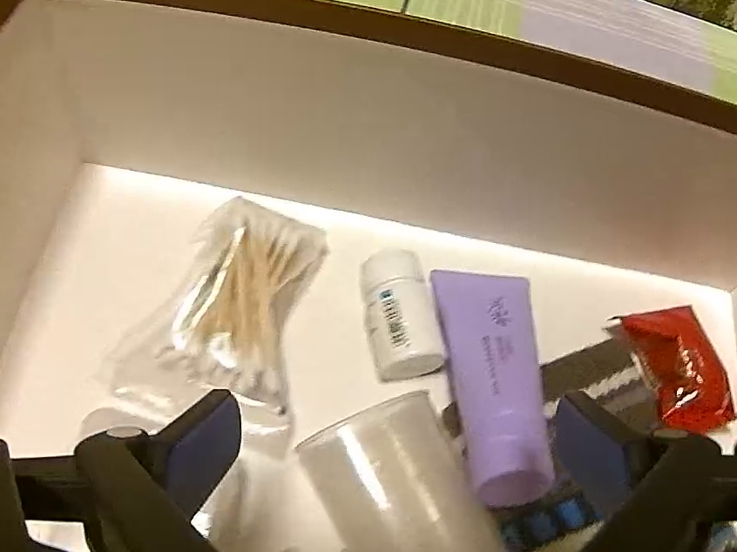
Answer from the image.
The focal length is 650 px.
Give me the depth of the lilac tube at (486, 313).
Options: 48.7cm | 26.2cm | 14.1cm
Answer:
26.2cm
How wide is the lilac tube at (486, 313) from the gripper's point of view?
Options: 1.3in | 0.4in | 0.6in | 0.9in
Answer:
1.3in
